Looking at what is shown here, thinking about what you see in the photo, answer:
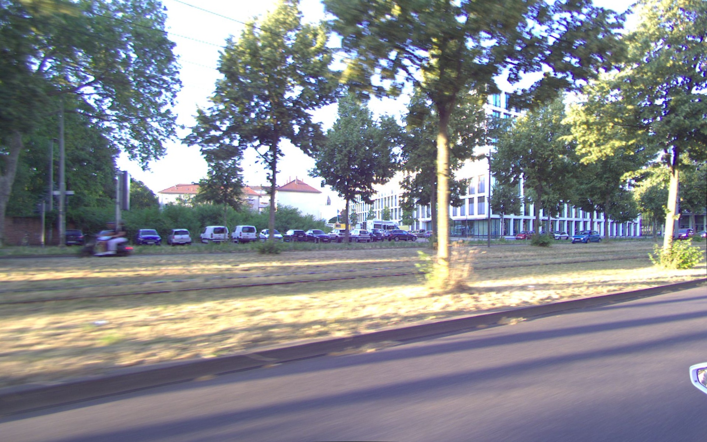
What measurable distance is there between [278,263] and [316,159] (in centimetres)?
1722

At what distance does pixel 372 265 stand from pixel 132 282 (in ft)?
21.6

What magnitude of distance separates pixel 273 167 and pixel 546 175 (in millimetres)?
22126

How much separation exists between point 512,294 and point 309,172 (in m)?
26.3

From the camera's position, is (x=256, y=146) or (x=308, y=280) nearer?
(x=308, y=280)

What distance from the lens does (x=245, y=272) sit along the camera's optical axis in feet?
33.7

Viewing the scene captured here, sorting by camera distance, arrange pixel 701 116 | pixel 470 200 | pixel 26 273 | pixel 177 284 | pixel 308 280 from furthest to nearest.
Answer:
pixel 470 200, pixel 701 116, pixel 26 273, pixel 308 280, pixel 177 284

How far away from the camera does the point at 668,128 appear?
35.3 ft

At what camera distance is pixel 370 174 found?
30.0 m

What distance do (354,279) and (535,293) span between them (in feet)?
13.0

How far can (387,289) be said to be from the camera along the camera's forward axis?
724 centimetres

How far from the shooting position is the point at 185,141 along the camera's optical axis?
14.3 m

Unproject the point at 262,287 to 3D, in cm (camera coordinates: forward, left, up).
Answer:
(795, 205, -133)

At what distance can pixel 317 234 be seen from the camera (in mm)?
39337

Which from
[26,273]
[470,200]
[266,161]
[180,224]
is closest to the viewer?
[26,273]

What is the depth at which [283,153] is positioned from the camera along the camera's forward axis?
16.4m

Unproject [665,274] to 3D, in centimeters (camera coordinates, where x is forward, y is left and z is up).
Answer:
(966, -824, -132)

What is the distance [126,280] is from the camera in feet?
27.3

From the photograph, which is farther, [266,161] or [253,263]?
[266,161]

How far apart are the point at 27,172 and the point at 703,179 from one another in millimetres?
74654

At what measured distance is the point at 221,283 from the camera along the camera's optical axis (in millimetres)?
8048

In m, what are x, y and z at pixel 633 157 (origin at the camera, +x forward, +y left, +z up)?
(29.84, -22.85, 5.23)
